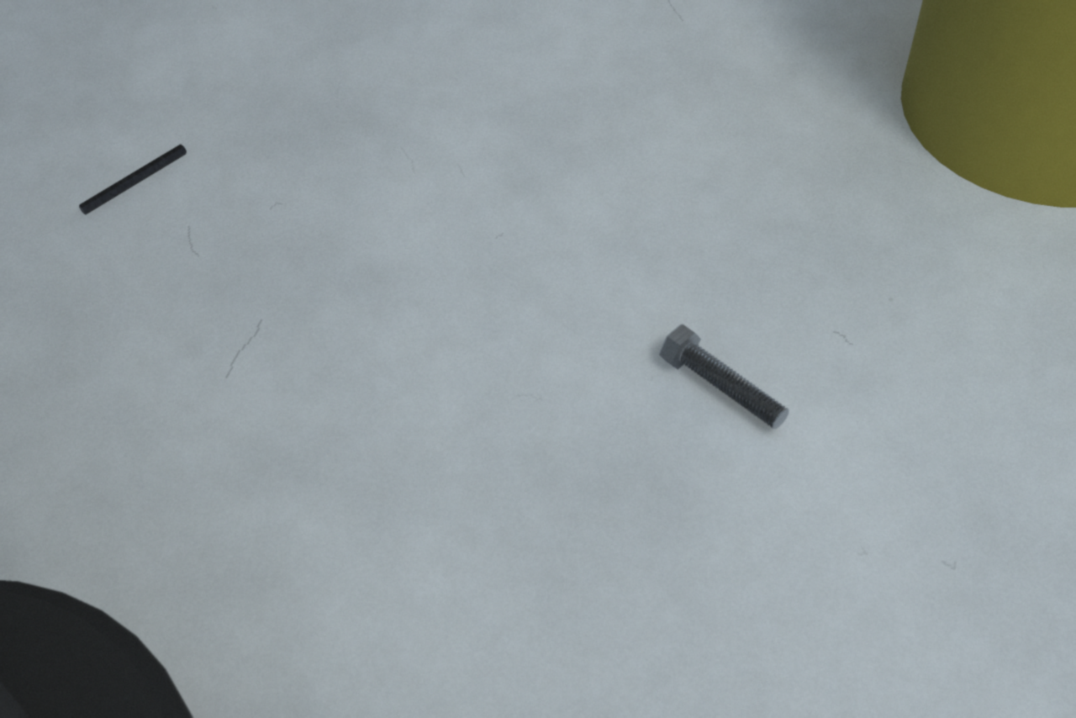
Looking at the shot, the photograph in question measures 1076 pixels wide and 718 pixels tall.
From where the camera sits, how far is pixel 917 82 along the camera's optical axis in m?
0.355

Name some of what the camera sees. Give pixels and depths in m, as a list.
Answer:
- bolt (720,376): 0.303 m

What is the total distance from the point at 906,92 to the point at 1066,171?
0.172 feet

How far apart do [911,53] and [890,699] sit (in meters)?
0.188

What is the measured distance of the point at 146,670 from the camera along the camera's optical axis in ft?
0.754

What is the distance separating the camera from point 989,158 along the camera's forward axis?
1.119 ft

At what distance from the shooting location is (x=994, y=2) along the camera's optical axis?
31.3 cm

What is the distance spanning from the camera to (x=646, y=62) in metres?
0.385

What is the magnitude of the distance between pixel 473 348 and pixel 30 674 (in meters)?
0.130

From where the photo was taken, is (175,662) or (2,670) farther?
(175,662)

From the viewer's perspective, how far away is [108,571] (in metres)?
0.281

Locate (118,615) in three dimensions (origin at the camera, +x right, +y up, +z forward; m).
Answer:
(-0.089, -0.055, 0.275)

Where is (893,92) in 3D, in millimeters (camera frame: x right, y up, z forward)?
(103, 77, 374)

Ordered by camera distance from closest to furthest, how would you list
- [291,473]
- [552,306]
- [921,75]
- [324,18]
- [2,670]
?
1. [2,670]
2. [291,473]
3. [552,306]
4. [921,75]
5. [324,18]

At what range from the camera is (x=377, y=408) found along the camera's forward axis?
30.7 centimetres

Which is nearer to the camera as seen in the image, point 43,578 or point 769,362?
point 43,578

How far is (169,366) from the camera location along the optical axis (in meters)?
0.317

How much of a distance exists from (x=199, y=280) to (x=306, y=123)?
0.064 m
